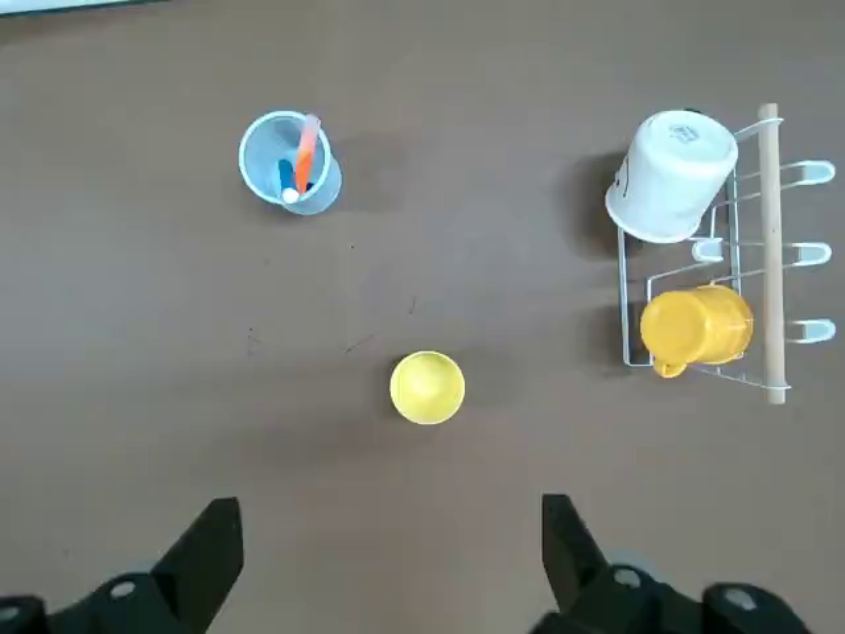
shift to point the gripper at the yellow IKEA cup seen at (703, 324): 24.6 cm to the right, 1.8 cm up
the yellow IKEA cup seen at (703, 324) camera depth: 43.4 cm
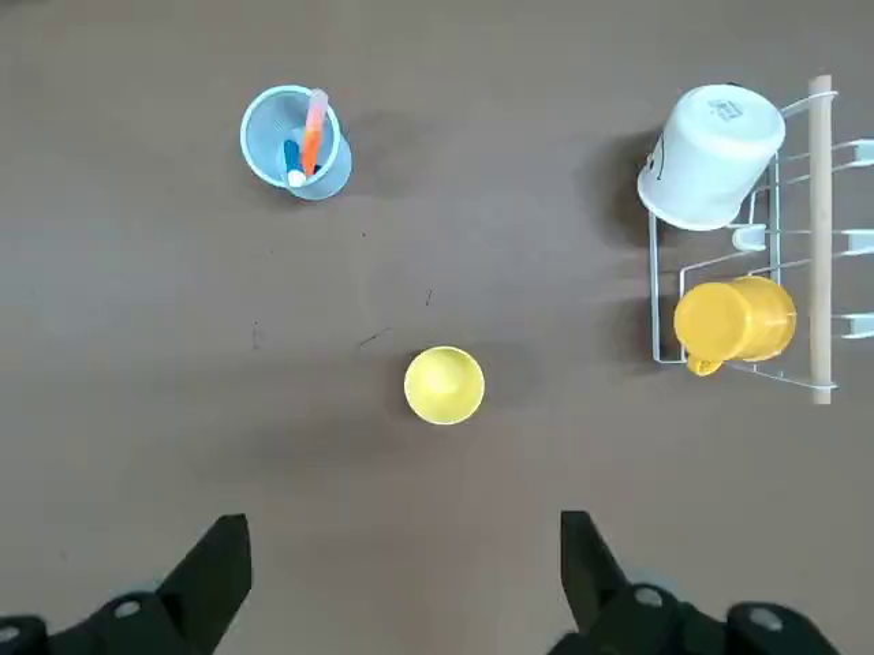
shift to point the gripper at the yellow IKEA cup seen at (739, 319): 24.6 cm to the right, 3.2 cm up
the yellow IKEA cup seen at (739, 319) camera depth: 41.7 cm
